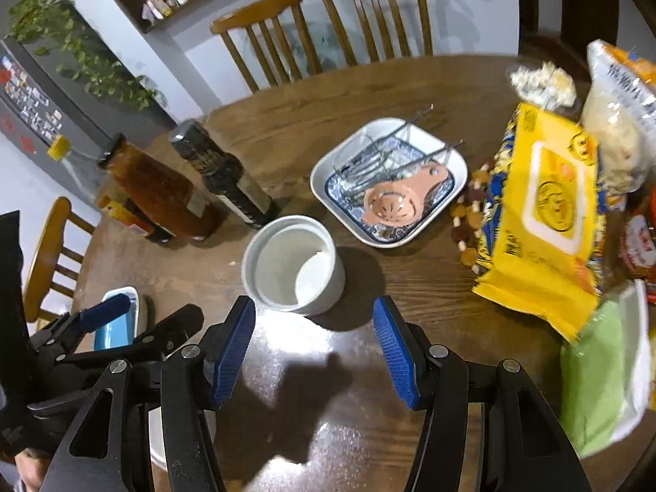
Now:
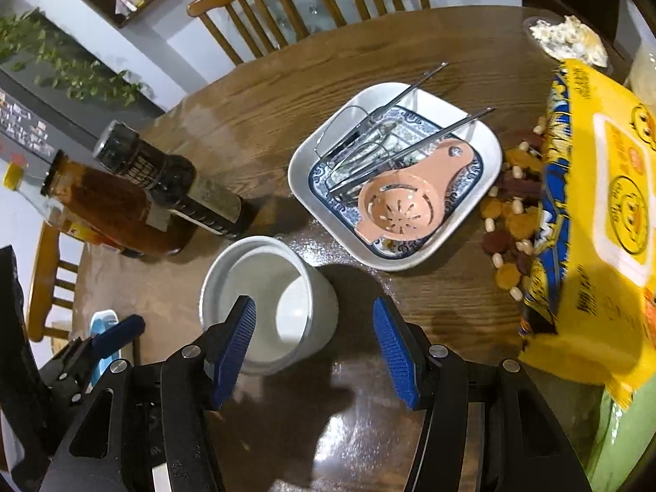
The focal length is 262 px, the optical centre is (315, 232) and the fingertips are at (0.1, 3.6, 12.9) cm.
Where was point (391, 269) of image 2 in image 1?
[383, 246]
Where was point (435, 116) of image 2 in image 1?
[422, 146]
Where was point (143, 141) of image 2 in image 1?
[210, 138]
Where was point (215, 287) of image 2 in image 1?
[253, 259]
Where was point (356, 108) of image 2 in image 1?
[364, 136]
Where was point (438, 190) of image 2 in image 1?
[420, 196]
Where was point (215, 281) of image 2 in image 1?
[253, 254]
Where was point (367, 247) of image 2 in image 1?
[367, 234]
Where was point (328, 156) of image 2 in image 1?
[340, 171]
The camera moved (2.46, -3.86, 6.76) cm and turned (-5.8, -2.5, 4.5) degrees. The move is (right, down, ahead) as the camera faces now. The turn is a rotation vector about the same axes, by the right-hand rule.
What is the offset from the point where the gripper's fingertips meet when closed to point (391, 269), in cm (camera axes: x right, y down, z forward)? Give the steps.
Match in image 1: (383, 246)
Lens distortion: small
Without the rotation = (383, 246) rotated by (5.8, 2.5, -4.5) degrees = (395, 214)
Disparity in y = 214 - 269 = -55 px
Pixels from centre = 214 - 232 = -18 px
Depth = (focal length × move down - pixels from centre × move ahead) / disparity = (262 × (-3.86) - (-18) × 6.76) / (-55) = (-1011.32 - (-121.68)) / (-55) = -889.64 / (-55) = 16.2 cm
Right of the camera = (x - centre x) × depth / focal length = (391 - 315) × 16.2 / 262 = 4.7 cm
Down from the camera = (y - centre y) × depth / focal length = (269 - 232) × 16.2 / 262 = 2.3 cm
From the fingertips = (right, down, depth) - fingertips = (4.7, 2.3, 16.2) - (0.1, 3.6, 12.9) = (4.6, -1.3, 3.3) cm
Would the fingertips close on that exact spot? no
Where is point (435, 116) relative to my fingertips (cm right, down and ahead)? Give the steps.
Match in image 1: (422, 146)
Lens distortion: too large to triangulate
Depth ≈ 19.4 cm
Right of the camera ≈ 10.4 cm
Down from the camera ≈ -10.1 cm
From the fingertips = (right, down, depth) - fingertips = (10.4, -10.1, 19.4) - (0.1, 3.6, 12.9) = (10.3, -13.7, 6.5) cm
Would the fingertips close on that exact spot? no
